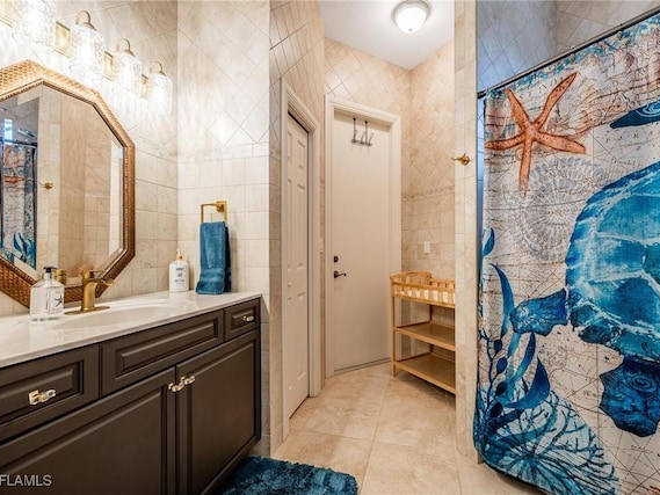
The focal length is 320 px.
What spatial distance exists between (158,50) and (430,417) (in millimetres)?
2829

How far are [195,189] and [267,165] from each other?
51 cm

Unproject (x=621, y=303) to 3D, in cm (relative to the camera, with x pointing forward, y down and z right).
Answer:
(114, 21, 110)

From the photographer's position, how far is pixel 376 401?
2340 millimetres

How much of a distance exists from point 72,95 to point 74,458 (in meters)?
1.45

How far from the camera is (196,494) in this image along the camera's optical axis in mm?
1279

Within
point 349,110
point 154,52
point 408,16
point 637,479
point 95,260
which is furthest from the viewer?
point 349,110

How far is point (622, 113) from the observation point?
3.78 feet

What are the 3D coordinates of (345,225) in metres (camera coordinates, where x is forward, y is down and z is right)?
(2.87, -0.20, 0.14)

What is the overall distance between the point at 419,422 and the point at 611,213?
1.63 meters

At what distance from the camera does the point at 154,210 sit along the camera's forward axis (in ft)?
6.01

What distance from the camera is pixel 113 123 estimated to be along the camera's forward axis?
1628 millimetres

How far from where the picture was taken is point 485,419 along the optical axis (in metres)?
1.55

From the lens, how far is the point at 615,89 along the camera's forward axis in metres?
1.17

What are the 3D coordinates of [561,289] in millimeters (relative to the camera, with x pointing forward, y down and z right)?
(1309, 179, 993)

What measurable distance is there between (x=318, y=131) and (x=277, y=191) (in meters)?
0.92

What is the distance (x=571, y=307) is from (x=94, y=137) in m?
2.29

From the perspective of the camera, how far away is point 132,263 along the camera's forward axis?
173cm

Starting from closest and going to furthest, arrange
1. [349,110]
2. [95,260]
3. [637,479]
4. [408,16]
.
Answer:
[637,479] → [95,260] → [408,16] → [349,110]

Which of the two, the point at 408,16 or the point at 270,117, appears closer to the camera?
the point at 270,117

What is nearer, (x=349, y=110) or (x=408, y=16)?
(x=408, y=16)

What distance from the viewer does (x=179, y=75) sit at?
78.1 inches

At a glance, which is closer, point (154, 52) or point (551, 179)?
point (551, 179)
